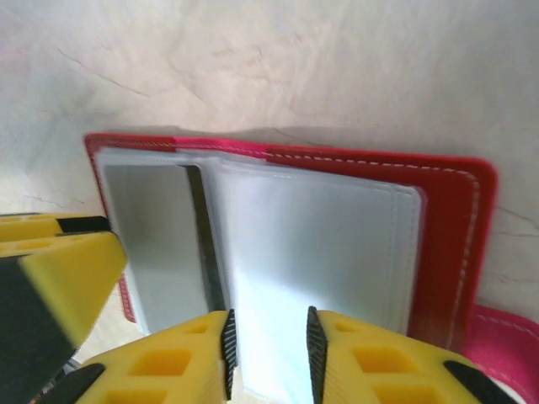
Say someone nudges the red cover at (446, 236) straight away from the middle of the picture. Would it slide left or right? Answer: right
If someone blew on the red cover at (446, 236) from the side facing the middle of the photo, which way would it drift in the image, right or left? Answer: right
